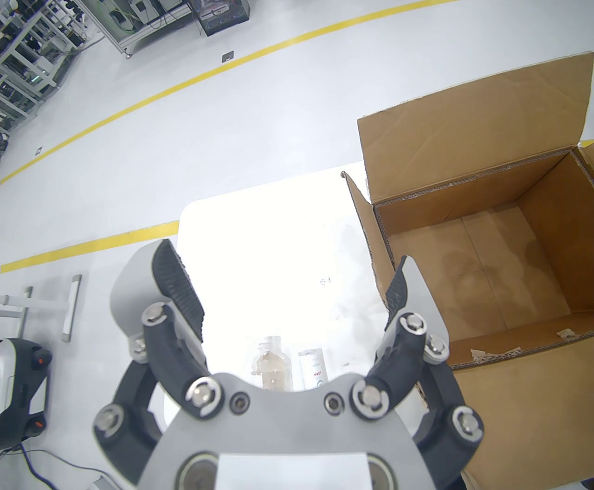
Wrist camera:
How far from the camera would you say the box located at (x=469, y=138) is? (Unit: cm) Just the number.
27.6

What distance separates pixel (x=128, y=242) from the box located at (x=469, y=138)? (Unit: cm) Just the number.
186.8

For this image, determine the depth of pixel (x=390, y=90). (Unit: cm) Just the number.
130.4

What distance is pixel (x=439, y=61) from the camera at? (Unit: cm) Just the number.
127.1

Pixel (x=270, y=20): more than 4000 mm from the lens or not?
no

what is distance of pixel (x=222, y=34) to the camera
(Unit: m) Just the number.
2.023

